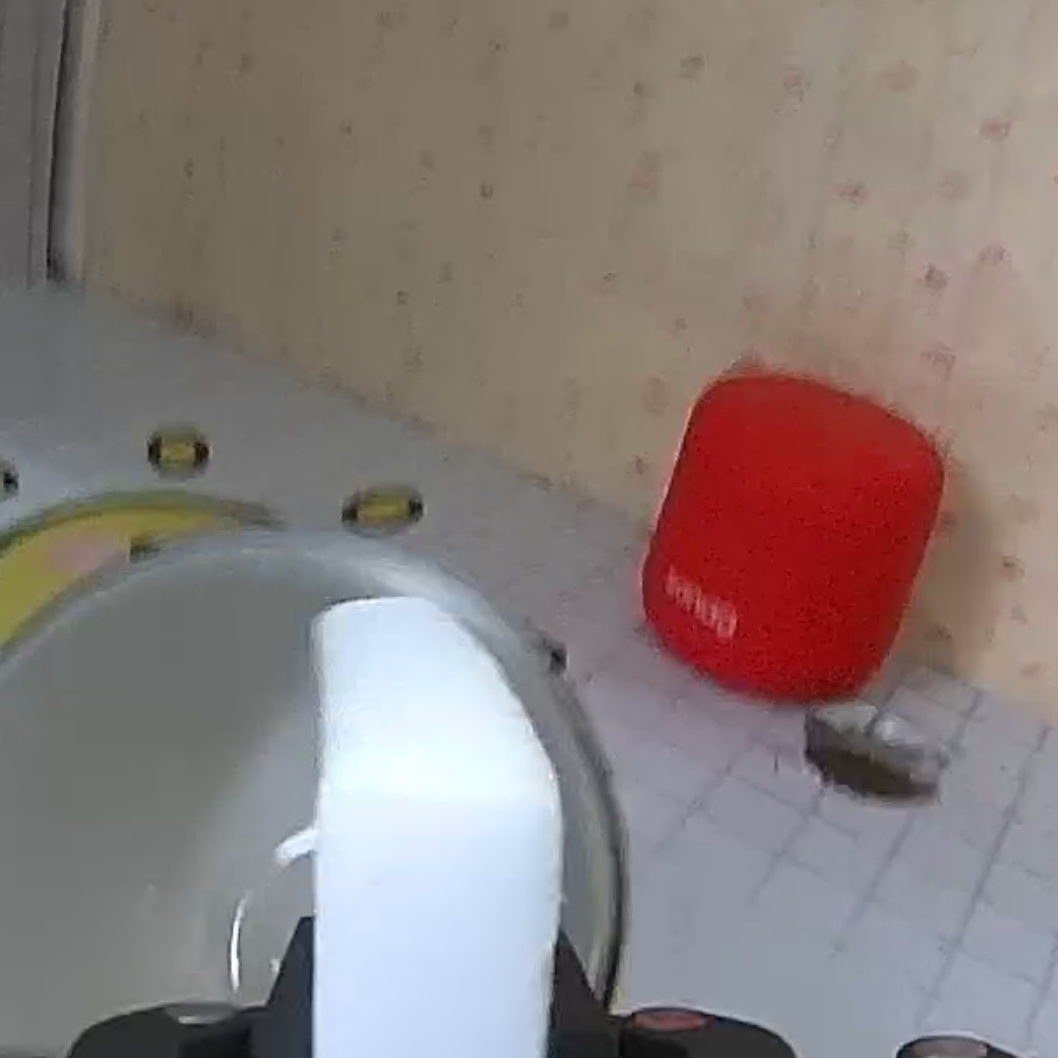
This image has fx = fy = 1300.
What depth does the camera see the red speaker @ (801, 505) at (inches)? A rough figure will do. 13 in from the camera.
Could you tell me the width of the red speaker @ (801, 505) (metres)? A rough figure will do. The red speaker @ (801, 505): about 0.08 m.
